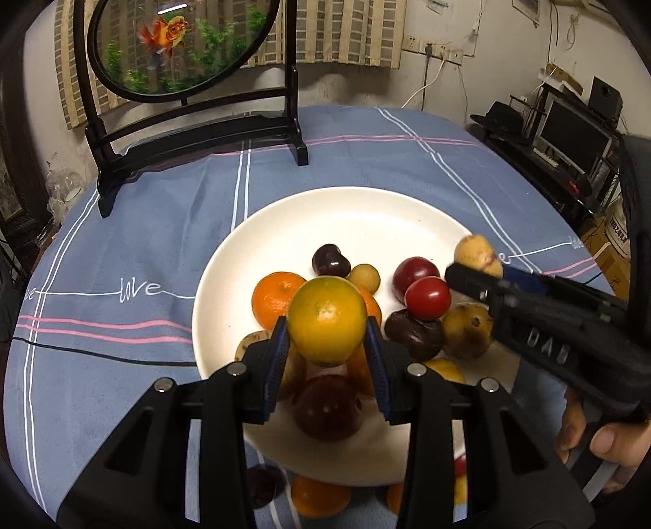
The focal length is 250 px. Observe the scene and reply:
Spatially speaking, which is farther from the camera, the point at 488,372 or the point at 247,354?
the point at 488,372

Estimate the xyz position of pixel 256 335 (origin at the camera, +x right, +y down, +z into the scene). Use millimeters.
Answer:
(-40, 46, 138)

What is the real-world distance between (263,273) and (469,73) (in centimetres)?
135.5

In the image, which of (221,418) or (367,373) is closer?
(221,418)

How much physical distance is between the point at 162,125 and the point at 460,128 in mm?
1082

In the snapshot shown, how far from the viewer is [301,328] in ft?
0.326

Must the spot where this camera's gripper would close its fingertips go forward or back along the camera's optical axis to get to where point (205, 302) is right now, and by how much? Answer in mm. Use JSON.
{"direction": "forward", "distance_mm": 34}

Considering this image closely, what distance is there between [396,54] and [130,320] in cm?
104.5

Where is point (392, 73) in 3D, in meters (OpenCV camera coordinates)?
(0.291, -0.796, 0.832)

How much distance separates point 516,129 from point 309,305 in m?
1.302

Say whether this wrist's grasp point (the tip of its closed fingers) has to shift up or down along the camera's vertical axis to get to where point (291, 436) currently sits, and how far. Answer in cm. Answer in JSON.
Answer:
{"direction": "down", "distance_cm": 7.3}

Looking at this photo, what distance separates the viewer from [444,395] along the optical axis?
0.062 metres

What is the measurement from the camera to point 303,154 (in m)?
0.351

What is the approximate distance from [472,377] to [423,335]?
0.210ft

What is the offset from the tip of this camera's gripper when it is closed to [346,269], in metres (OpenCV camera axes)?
(0.016, -0.026, 0.063)

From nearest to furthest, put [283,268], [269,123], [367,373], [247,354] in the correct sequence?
[247,354] → [367,373] → [283,268] → [269,123]

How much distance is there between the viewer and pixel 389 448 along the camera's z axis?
0.393ft

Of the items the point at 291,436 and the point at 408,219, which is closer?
the point at 291,436

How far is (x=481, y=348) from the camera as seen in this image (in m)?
0.146

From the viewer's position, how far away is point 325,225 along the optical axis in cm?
24.2

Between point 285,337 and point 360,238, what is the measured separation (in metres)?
0.154

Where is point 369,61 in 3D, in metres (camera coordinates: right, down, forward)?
(0.163, -0.732, 0.707)

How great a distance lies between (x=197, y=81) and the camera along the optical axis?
26.5 cm

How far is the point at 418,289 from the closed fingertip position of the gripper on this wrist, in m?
0.066

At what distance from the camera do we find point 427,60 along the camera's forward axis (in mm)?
789

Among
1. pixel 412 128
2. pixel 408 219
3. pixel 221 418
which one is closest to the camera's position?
pixel 221 418

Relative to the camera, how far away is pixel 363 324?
0.348 feet
